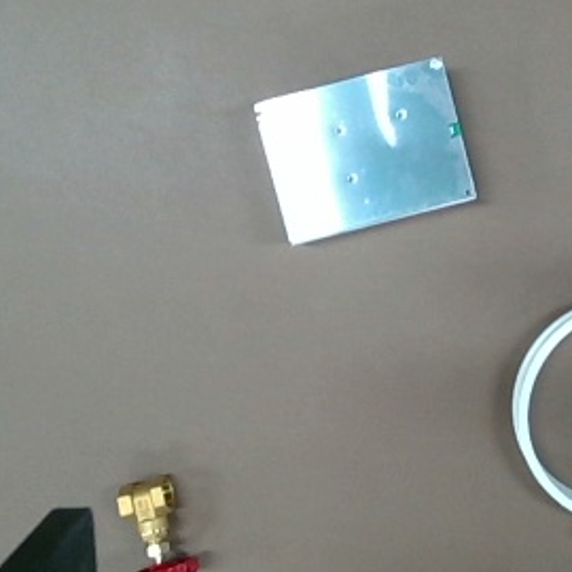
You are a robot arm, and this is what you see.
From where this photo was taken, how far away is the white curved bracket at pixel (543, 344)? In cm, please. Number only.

58

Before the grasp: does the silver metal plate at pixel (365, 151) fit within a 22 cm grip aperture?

yep

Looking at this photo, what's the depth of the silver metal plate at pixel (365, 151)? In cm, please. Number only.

55

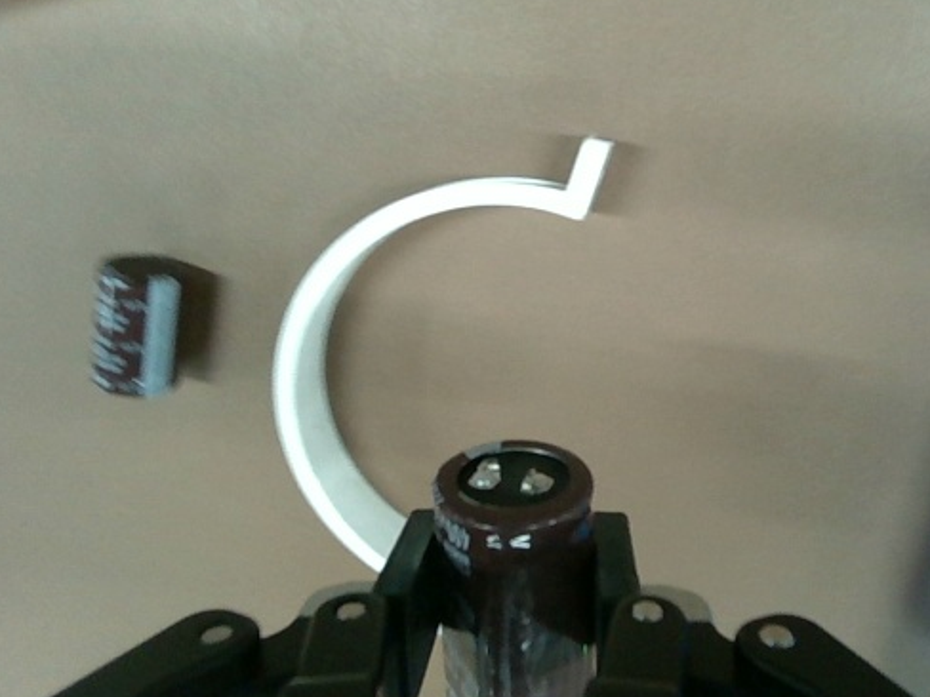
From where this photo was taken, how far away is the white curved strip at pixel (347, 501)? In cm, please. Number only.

28

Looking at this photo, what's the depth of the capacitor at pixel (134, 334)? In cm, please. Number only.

26

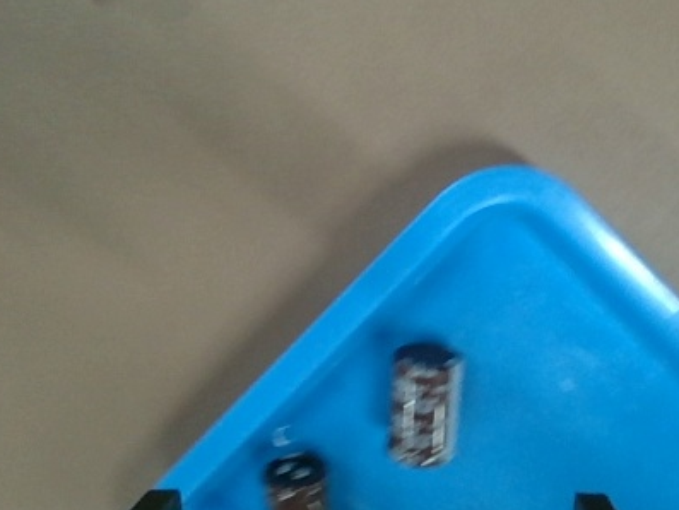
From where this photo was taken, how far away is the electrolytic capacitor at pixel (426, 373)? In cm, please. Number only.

27

